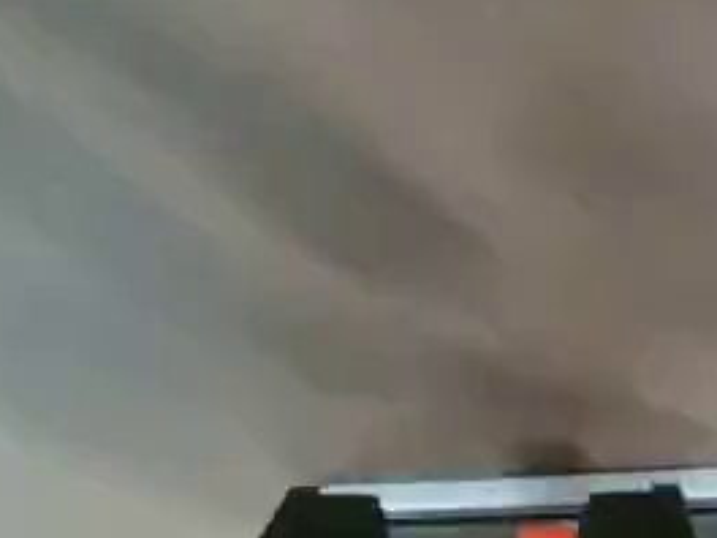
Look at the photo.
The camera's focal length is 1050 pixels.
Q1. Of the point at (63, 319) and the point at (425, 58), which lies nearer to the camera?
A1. the point at (425, 58)

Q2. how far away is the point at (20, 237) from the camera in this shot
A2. 204 mm

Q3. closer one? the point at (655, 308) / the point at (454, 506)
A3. the point at (655, 308)

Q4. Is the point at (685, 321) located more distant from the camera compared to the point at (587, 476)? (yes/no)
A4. no

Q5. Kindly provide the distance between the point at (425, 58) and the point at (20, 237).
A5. 87 mm

